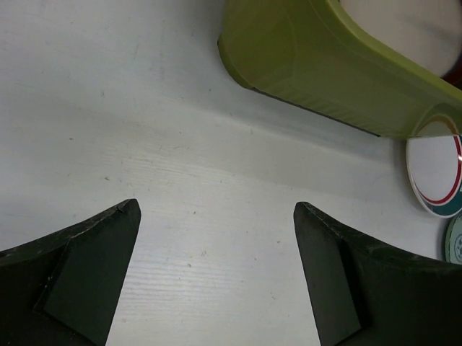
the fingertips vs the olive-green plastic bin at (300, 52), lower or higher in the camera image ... Lower
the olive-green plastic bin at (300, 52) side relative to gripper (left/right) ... Right
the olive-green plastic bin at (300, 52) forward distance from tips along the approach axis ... 14.0 centimetres
